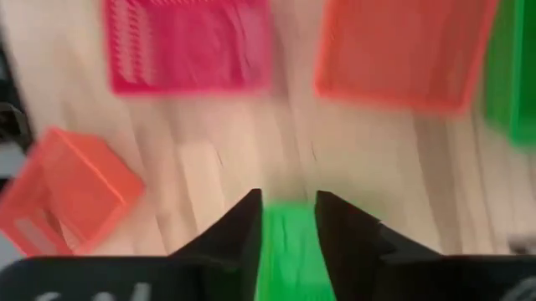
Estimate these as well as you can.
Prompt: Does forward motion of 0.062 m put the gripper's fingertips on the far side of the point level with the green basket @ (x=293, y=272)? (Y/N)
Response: N

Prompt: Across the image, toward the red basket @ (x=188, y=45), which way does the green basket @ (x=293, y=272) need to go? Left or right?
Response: left

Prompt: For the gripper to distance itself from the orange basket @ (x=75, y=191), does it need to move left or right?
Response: right

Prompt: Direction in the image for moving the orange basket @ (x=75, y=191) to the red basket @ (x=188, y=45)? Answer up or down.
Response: up

